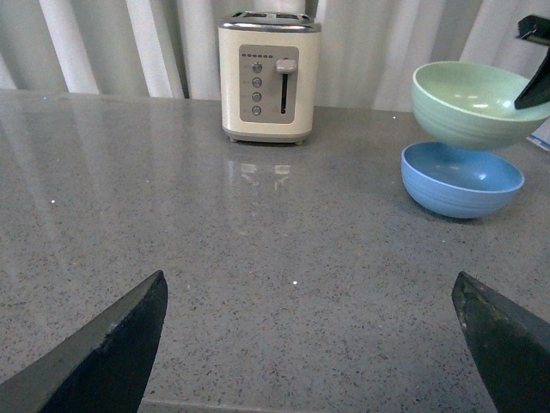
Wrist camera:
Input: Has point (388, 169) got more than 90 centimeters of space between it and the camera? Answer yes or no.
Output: No.
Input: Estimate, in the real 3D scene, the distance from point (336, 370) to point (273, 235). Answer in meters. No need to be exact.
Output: Around 0.17 meters, point to point.
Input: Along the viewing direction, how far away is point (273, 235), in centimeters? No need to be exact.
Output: The camera is 37 centimeters from point (273, 235).
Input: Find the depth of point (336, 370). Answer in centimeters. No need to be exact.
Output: Close to 23 centimeters.
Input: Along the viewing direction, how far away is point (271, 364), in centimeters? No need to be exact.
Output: Looks like 24 centimeters.
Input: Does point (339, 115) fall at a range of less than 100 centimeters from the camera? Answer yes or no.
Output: Yes.
